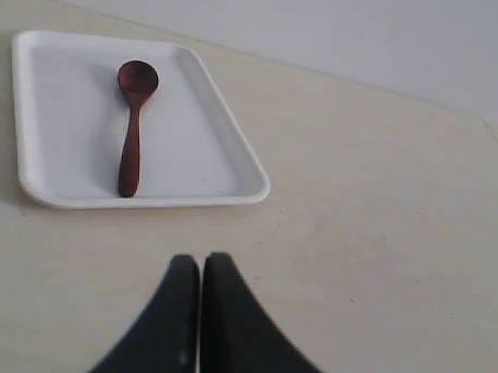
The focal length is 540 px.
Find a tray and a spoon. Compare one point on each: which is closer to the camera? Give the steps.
Tray: at (197, 157), depth ≈ 47.2 cm
Spoon: at (138, 80), depth ≈ 52.5 cm
Comparison: 47.2 < 52.5
Closer to the camera: tray
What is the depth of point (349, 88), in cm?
67.5
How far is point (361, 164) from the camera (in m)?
0.537
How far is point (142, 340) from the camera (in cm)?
8.1
